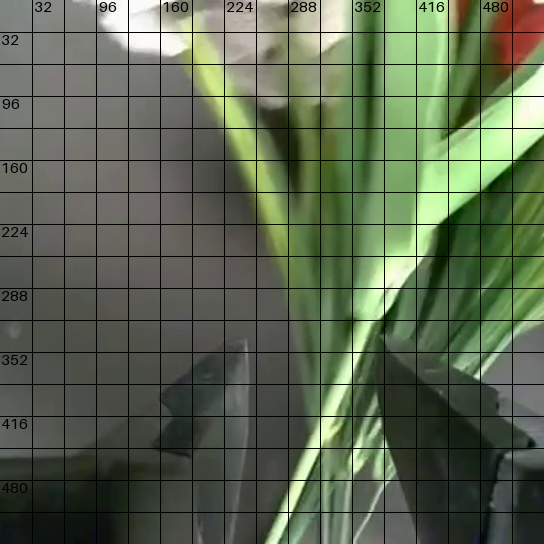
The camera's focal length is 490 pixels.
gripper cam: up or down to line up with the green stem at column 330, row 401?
Down, in the image.
